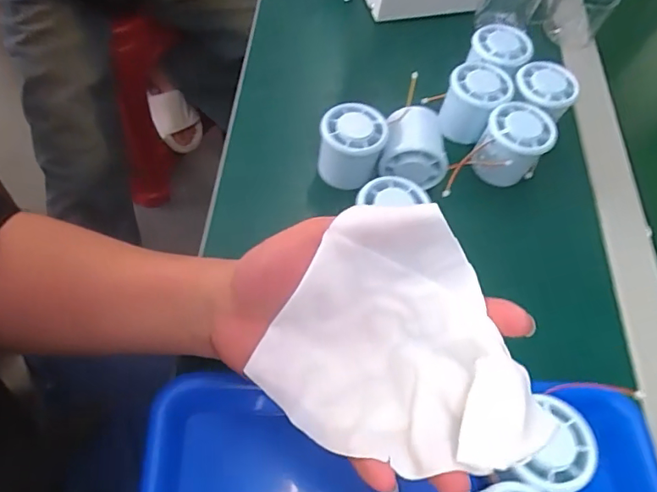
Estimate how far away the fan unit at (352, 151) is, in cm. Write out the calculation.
Opposite edges: (352, 102), (352, 190)
Real size ≈ 7.9 cm
Size in pixels = 190 - 102 = 88 px
Focal length ≈ 520 px
Depth = focal length * real size / size in pixels = 520 * 7.9 / 88 = 46.7 cm
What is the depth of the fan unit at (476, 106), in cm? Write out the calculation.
Opposite edges: (488, 63), (463, 144)
Real size ≈ 8.2 cm
Size in pixels = sqrt((488 - 463)^2 + (144 - 63)^2) = 85 px
Depth = focal length * real size / size in pixels = 520 * 8.2 / 85 = 50.2 cm
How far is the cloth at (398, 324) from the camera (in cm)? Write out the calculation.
Opposite edges: (346, 209), (489, 473)
Real size ≈ 16.1 cm
Size in pixels = sqrt((489 - 346)^2 + (473 - 209)^2) = 300 px
Depth = focal length * real size / size in pixels = 520 * 16.1 / 300 = 27.9 cm
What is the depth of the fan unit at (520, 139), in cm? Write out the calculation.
Opposite edges: (533, 105), (493, 186)
Real size ≈ 8.2 cm
Size in pixels = sqrt((533 - 493)^2 + (186 - 105)^2) = 90 px
Depth = focal length * real size / size in pixels = 520 * 8.2 / 90 = 47.4 cm
